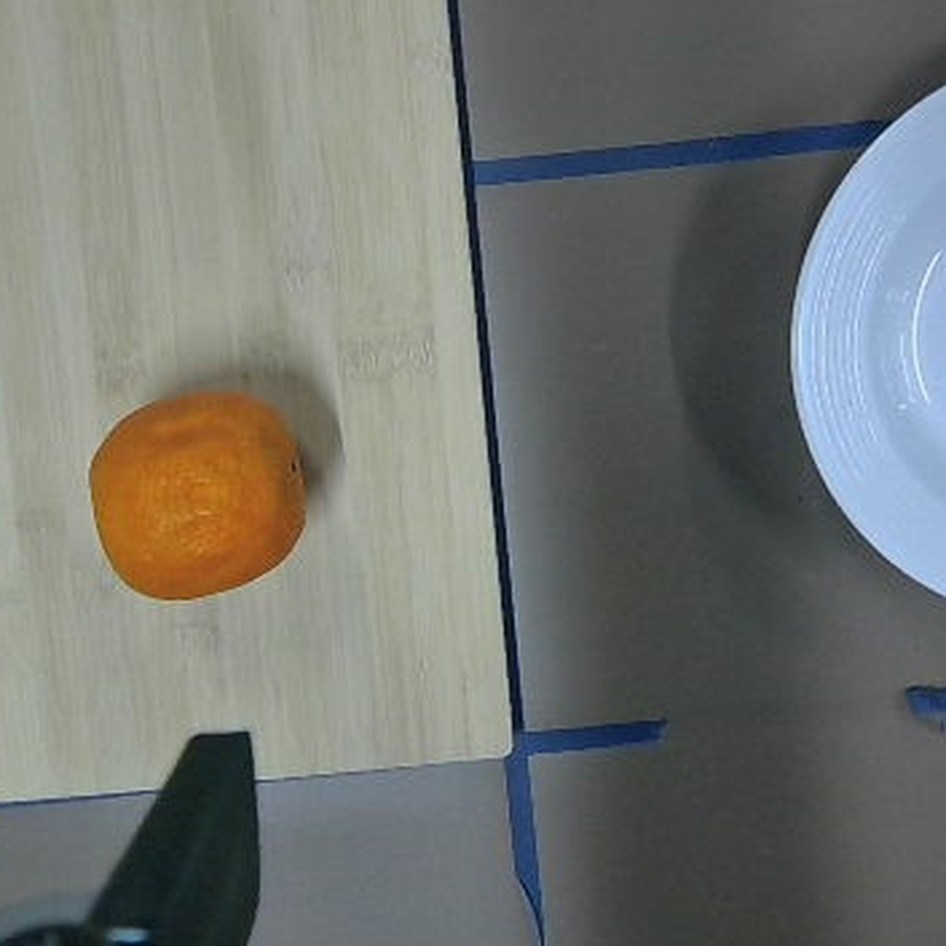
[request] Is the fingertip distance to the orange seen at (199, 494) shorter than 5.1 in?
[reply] no
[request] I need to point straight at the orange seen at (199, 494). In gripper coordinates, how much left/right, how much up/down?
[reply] left: 5.0 in / down: 1.3 in
